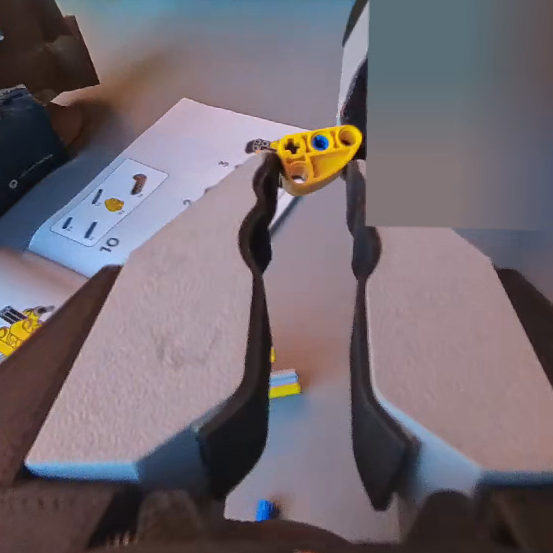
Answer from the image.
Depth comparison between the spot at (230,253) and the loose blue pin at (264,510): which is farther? loose blue pin at (264,510)
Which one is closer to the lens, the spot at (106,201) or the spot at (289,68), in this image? spot at (106,201)
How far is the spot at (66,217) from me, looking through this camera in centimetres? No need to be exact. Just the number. 26
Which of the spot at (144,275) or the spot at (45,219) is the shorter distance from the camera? spot at (144,275)
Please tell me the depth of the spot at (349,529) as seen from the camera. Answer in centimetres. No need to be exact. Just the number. 17
